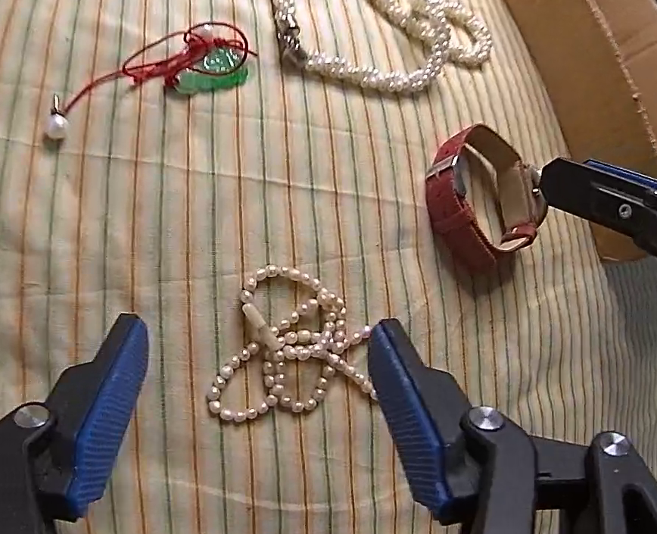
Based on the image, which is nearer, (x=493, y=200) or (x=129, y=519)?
(x=129, y=519)

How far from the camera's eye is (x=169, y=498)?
0.441 feet

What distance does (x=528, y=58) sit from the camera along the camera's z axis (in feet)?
0.848

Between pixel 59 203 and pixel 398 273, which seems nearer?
pixel 59 203

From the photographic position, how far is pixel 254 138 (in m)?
0.166

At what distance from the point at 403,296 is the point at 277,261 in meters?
0.054

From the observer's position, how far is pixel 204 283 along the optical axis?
5.94 inches

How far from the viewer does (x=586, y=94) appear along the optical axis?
0.749 ft

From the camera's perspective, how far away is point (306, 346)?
0.531 feet

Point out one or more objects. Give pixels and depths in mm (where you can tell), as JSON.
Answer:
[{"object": "thick pearl necklace", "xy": [372, 25]}, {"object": "red-strap watch", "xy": [482, 199], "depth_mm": 214}, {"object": "thin pearl strand", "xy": [286, 353]}]

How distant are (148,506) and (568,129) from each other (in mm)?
286

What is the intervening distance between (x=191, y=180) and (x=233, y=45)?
0.060 metres

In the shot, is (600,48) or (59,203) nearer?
(59,203)

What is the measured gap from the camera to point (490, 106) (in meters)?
0.227

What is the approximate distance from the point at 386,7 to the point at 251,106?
0.101m

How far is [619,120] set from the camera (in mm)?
212

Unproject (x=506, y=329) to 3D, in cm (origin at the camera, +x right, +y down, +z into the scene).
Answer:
(8.4, 3.0, 20.7)

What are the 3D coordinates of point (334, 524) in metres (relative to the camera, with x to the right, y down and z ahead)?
(0.006, 0.097, 0.157)
